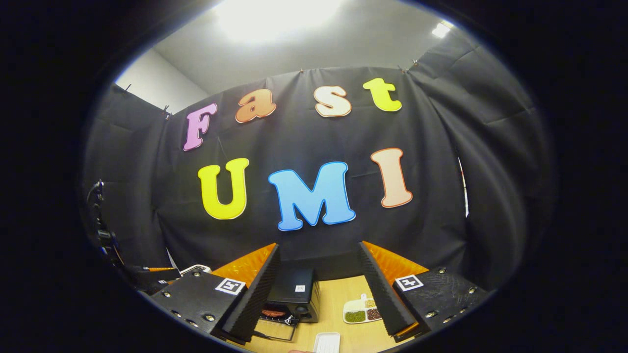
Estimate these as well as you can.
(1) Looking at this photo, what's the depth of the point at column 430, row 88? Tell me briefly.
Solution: From the viewpoint of this photo, the point at column 430, row 88 is 583 mm away.
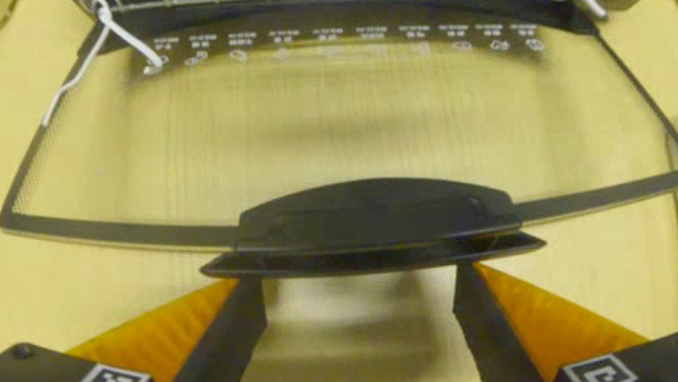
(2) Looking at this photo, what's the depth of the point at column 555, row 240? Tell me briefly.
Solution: From the viewpoint of this photo, the point at column 555, row 240 is 215 mm away.
